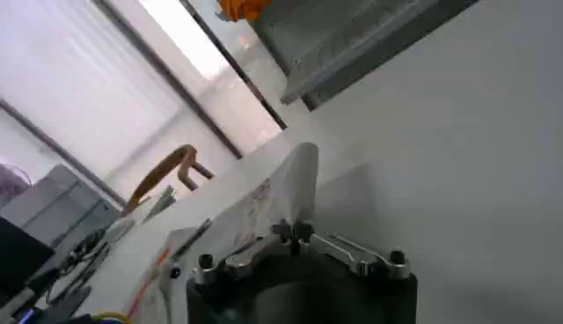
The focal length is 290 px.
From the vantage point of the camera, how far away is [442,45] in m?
0.402

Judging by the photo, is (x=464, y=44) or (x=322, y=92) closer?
(x=464, y=44)

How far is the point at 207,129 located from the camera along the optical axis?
198.0cm

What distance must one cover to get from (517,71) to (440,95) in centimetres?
6.8

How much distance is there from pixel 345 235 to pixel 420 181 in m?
0.077

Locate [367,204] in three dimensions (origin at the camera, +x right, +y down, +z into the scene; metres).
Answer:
(0.074, 0.033, 0.261)

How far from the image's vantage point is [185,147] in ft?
6.032

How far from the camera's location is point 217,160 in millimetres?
2111

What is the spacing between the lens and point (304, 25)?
129.4cm

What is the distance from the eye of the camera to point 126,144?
2.164m

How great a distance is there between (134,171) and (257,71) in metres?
1.366

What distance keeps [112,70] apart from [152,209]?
140.9 cm

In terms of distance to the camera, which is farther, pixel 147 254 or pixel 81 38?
pixel 81 38

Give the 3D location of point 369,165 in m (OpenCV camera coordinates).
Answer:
(0.088, -0.003, 0.305)

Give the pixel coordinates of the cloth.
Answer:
(281, 188)

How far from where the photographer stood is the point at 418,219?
0.212 m

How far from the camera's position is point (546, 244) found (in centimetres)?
14.8
